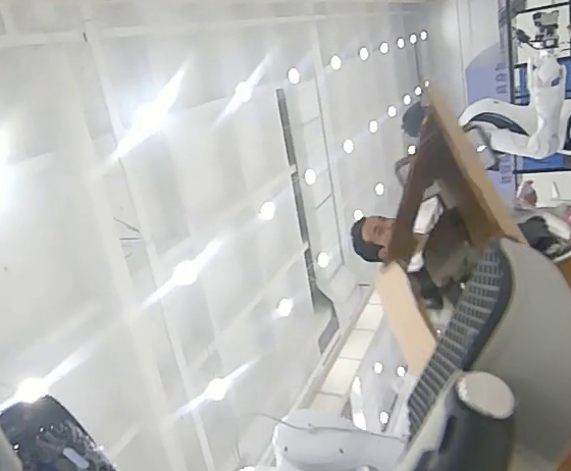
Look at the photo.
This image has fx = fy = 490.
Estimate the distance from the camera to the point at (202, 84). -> I'd say 5.48m.
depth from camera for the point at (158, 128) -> Estimated at 4.92m.
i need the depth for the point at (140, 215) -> It's about 4.64m away.
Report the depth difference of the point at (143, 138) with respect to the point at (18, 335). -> Depth difference is 1.09m.
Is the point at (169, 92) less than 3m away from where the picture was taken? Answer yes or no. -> No
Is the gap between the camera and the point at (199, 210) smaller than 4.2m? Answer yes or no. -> No
